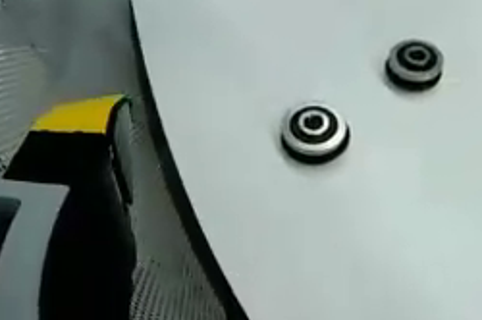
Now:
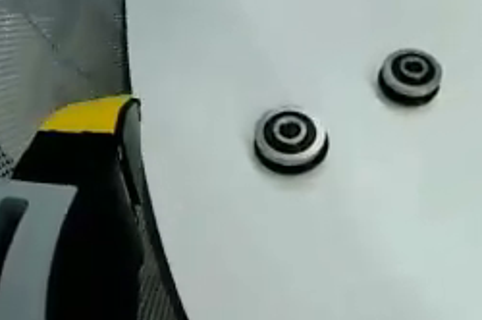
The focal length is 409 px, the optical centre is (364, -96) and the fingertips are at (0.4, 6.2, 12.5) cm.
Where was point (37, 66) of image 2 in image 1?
[41, 92]
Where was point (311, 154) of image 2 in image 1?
[334, 144]
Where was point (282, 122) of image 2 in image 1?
[306, 116]
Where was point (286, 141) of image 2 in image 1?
[311, 133]
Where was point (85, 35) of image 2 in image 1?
[88, 57]
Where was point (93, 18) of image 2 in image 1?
[96, 40]
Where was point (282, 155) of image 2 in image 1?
[308, 146]
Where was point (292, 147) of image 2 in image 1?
[316, 138]
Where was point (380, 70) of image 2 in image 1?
[387, 60]
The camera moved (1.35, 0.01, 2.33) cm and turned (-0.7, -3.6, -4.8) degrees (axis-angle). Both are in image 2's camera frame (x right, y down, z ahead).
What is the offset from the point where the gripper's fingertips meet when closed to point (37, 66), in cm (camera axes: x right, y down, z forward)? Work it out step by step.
Same point in image 1: (41, 92)
Lens distortion: too large to triangulate
Estimated depth ~ 17.4 cm
Right of the camera ~ -19.8 cm
Down from the camera ~ 9.8 cm
From the fingertips = (right, down, depth) - fingertips = (-19.8, 9.8, 17.4) - (0.4, 6.2, 12.5) = (-20.2, 3.6, 4.9) cm
Between the fingers? no
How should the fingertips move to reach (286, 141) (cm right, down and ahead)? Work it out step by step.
Same point in image 1: (311, 133)
Lens distortion: large, but it mostly cancels out here
With the camera's turn undone = (311, 133) rotated by (0.7, 3.6, 4.8) degrees = (319, 121)
Disparity in x = 319 - 286 = 33 px
Pixels from centre = 319 - 364 = -45 px
Depth = (focal length * move right - pixels from centre * move ahead) / disparity = (409 * 1.35 - (-45) * 2.33) / 33 = (552.15 - (-104.85)) / 33 = 657 / 33 = 19.9 cm
Right of the camera ~ -4.4 cm
Down from the camera ~ 13.3 cm
From the fingertips = (right, down, depth) - fingertips = (-4.4, 13.3, 19.9) - (0.4, 6.2, 12.5) = (-4.8, 7.1, 7.4) cm
Between the fingers? no
